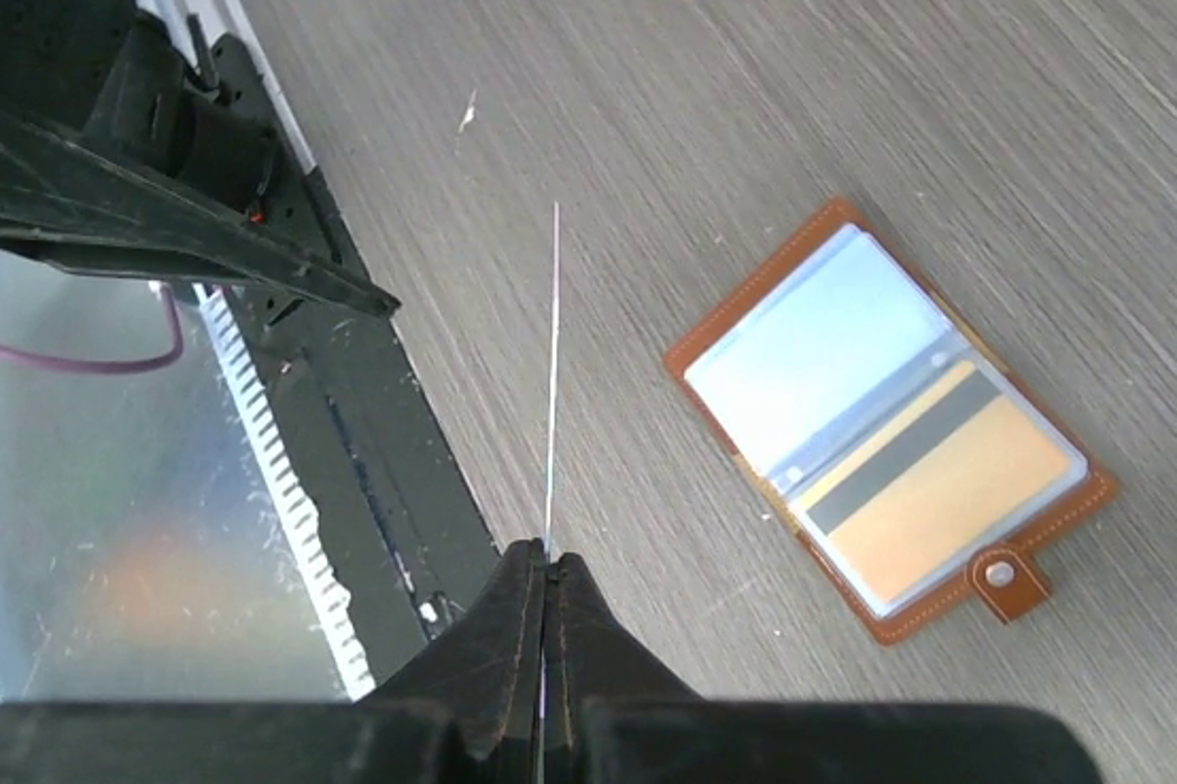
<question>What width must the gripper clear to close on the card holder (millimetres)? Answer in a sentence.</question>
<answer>I'd estimate 100 mm.</answer>
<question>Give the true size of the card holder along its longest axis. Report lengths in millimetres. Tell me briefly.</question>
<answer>Maybe 170 mm.</answer>
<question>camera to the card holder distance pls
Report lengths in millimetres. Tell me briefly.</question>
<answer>About 320 mm from the camera.</answer>
